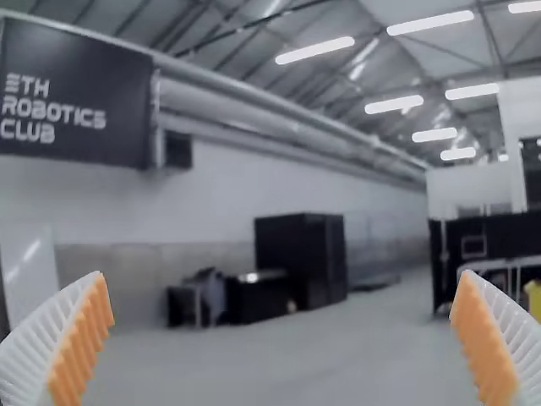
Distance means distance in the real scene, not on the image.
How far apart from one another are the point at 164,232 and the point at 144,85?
1.562 meters

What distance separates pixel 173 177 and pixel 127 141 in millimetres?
1126

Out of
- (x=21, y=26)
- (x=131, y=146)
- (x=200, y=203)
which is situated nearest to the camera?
(x=21, y=26)

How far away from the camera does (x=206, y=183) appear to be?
5445mm

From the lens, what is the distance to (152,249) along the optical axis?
15.178 ft

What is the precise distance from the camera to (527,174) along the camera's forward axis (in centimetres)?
547.6

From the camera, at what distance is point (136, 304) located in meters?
4.321

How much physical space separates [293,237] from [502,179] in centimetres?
353.3

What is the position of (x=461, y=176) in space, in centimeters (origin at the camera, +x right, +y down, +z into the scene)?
(304.0, -60.6, 711.3)

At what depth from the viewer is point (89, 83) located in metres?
3.610

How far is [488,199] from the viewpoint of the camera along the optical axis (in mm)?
6756

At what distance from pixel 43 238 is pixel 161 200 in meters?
1.665

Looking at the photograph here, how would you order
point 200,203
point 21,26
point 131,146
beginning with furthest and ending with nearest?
point 200,203 → point 131,146 → point 21,26

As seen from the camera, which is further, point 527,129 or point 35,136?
point 527,129

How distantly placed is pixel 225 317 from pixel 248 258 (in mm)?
1046

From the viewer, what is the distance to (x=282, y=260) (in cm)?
590.3

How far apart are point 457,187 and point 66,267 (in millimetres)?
6012

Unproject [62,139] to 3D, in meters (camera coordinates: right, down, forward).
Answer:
(-1.756, -0.599, 3.400)

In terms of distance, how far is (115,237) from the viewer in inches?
168.22

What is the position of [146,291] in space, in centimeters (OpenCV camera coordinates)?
(-130.1, 78.2, 445.6)

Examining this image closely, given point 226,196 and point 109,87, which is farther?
point 226,196

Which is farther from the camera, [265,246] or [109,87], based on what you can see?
[265,246]

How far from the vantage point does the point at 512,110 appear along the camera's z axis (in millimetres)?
5607
